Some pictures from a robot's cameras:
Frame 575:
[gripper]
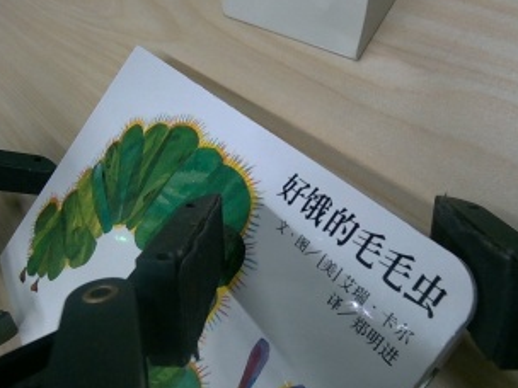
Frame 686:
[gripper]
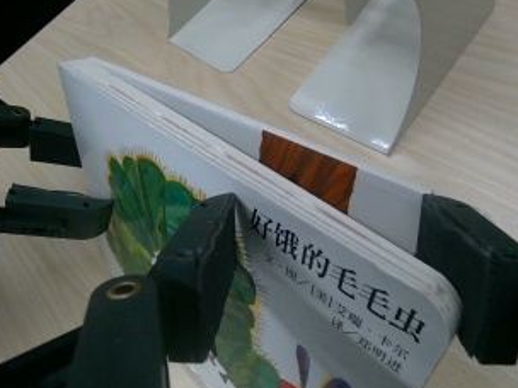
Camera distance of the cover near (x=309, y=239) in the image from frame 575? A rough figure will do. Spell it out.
nine centimetres
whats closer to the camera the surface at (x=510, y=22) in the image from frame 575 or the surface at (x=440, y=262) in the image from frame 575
the surface at (x=440, y=262) in the image from frame 575
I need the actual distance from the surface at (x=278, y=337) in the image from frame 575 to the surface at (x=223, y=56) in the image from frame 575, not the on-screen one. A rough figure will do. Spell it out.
thirteen centimetres
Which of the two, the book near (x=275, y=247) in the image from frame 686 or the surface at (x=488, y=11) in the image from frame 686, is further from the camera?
the surface at (x=488, y=11) in the image from frame 686
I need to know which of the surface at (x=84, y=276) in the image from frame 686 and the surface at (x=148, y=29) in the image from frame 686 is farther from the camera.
the surface at (x=148, y=29) in the image from frame 686
